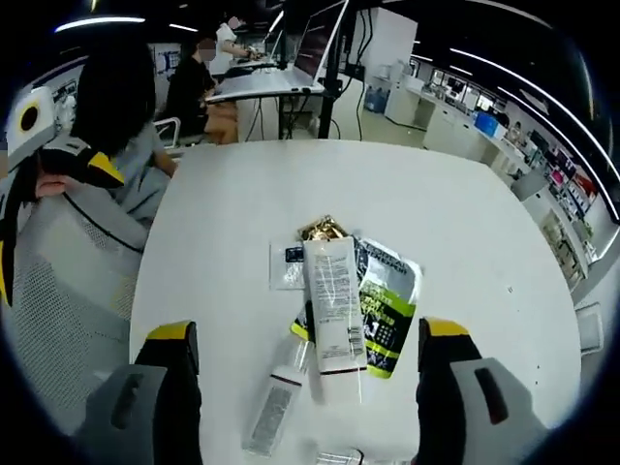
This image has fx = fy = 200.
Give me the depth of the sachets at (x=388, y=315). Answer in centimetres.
20.3 cm
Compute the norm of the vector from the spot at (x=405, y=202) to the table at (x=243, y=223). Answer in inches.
11.0 in
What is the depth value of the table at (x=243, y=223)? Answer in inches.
10.8 in
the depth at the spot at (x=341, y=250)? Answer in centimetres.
23.6 cm
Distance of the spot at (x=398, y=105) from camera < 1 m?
nope
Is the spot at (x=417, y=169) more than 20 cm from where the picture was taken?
yep
